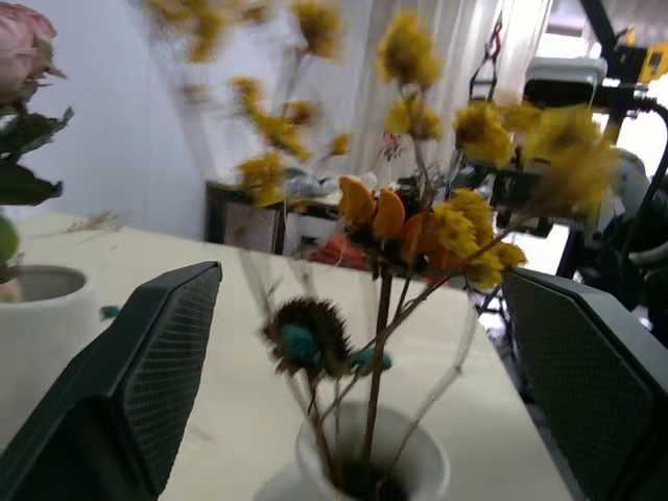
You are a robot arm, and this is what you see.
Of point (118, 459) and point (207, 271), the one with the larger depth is point (207, 271).
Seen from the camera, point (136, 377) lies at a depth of 6 cm.
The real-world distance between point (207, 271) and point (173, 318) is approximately 2 cm.
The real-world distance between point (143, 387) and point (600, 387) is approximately 7 cm.
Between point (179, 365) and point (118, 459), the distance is 2 cm.
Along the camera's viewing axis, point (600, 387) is 7 cm out.
